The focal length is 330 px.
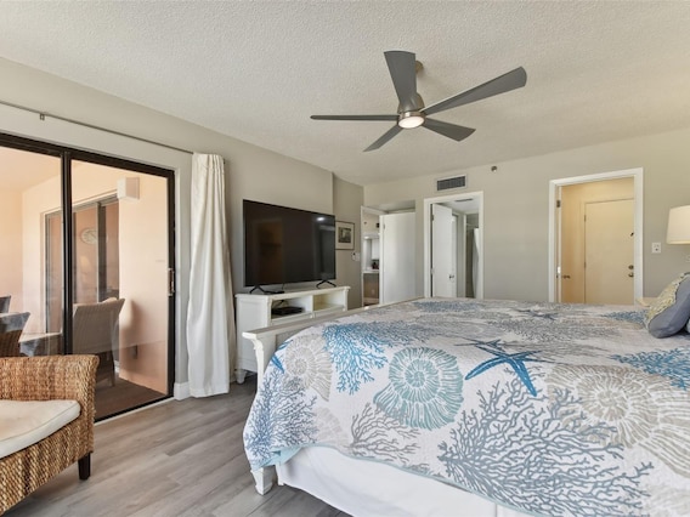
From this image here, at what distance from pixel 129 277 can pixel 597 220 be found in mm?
5755

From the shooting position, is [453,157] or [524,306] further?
[453,157]

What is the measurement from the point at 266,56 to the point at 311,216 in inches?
80.2

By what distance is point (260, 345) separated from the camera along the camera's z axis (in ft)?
5.10

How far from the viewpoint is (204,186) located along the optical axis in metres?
2.89

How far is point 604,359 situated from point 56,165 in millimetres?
3221

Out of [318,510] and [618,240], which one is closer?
[318,510]

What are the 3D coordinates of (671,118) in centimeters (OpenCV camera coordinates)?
(287, -124, 295)

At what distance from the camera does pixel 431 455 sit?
1.17 meters

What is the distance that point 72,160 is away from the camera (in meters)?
2.30

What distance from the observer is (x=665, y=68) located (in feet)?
7.12

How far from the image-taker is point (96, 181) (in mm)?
2503

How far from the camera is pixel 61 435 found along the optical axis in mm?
1544

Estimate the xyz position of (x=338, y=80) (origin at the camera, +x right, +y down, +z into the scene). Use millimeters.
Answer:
(-46, -1225, 2273)

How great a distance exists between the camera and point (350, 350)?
1374 mm

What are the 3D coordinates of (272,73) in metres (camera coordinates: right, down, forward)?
(-0.48, -1.23, 2.18)

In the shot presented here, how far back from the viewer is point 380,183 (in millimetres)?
5227

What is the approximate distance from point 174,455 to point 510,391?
194 cm

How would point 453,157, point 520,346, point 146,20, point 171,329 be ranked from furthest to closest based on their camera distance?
point 453,157, point 171,329, point 146,20, point 520,346

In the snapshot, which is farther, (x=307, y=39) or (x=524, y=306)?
(x=524, y=306)

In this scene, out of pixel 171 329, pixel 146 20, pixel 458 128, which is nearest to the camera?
pixel 146 20

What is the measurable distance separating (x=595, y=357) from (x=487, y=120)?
2442mm

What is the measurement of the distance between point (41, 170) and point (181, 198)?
2.98 ft
